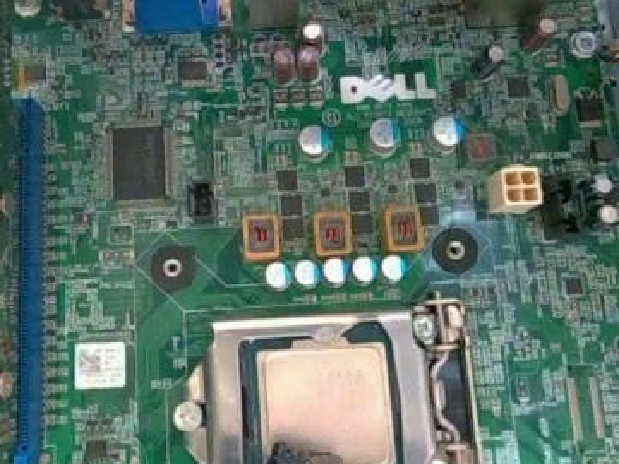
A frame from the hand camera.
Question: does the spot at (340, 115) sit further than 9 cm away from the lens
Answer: Yes

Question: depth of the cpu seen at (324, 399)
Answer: 17.2 cm

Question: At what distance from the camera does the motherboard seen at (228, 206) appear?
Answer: 18.4 cm

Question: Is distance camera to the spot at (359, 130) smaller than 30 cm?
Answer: Yes

